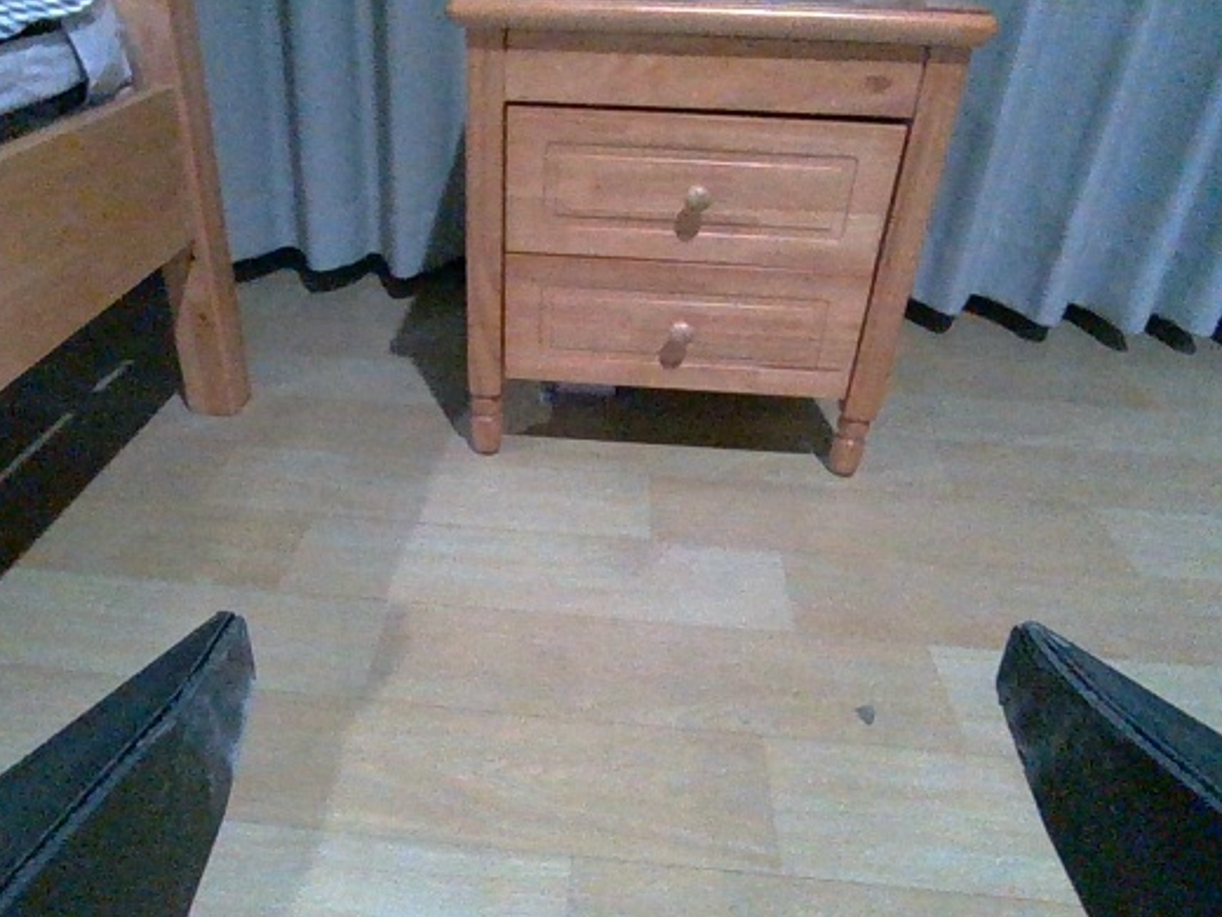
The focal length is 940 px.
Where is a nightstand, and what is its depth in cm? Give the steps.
Position in the image: (708, 144)
Edge pixels: (469, 200), (924, 228)
Span in pixels = sqrt((924 - 469)^2 + (228 - 200)^2) = 456 px
Actual span: about 43.2 cm
Distance from the camera = focal length * actual span / span in pixels = 940 * 43.2 / 456 = 89.1 cm
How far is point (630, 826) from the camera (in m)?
0.662
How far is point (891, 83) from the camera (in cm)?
82.6
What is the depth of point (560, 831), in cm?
65.9
